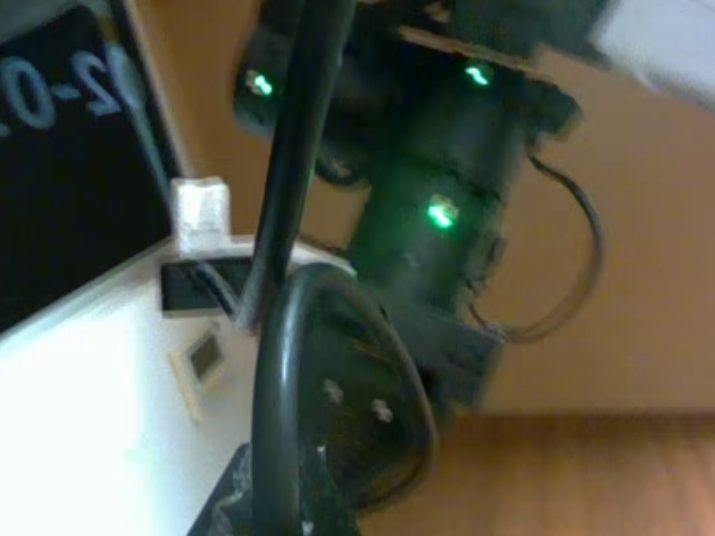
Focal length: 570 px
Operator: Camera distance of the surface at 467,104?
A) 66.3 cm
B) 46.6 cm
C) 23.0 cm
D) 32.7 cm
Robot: C)
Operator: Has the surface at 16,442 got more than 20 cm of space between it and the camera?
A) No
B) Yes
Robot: B)
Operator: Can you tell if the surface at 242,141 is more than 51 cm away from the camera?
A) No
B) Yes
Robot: B)
